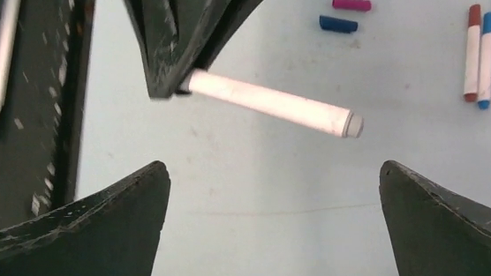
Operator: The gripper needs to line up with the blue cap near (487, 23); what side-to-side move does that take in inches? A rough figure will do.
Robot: right 10
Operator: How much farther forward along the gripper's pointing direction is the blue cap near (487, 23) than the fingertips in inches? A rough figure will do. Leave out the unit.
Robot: 11
